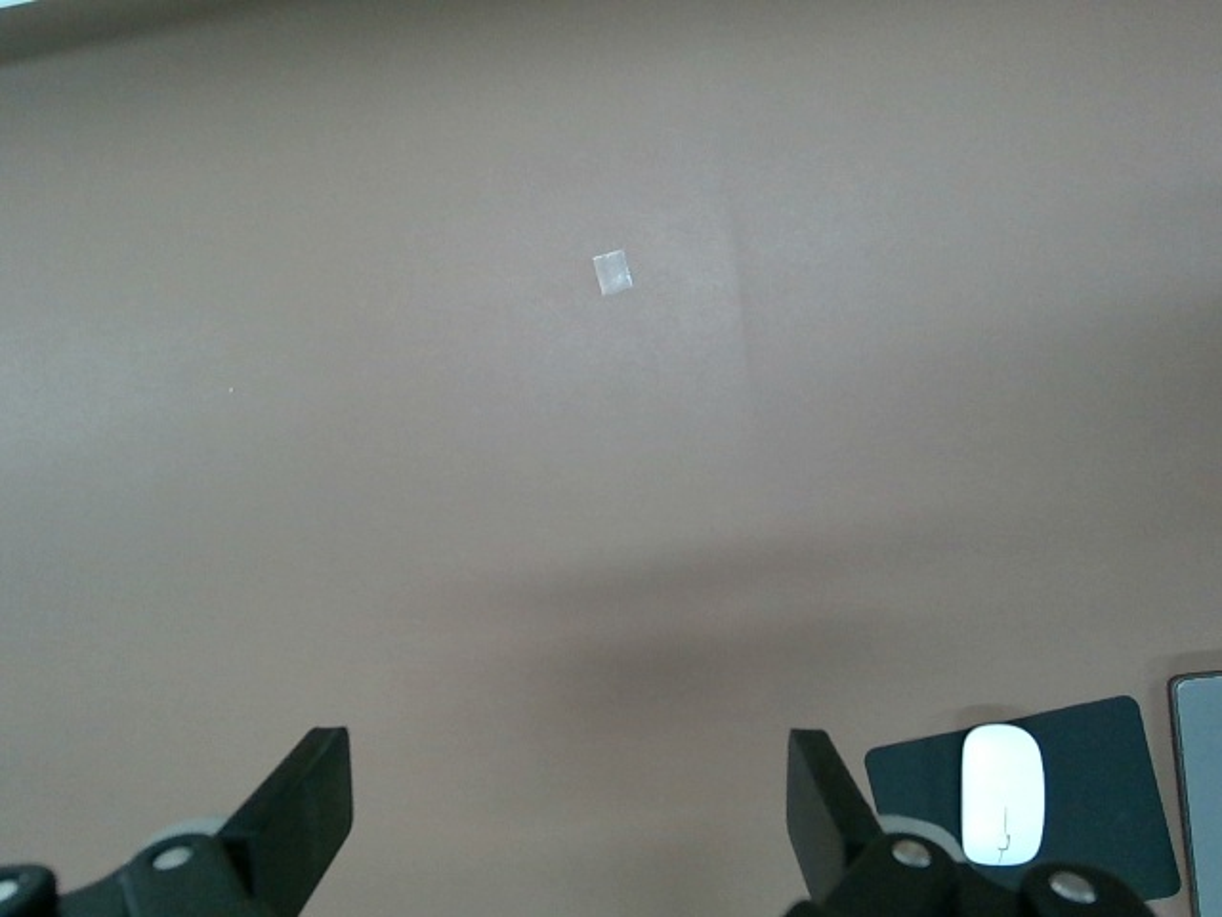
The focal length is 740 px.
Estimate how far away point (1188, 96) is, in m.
0.504
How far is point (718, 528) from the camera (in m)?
0.572
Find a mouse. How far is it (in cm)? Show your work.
Location: (1003, 763)
Endpoints: (1003, 725), (1003, 866)
Size in pixels = 866 − 725 = 141 px
True size ≈ 10.5 cm
Depth = focal length × true size / size in pixels = 740 × 10.5 / 141 = 55.1 cm
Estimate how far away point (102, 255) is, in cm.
60.2
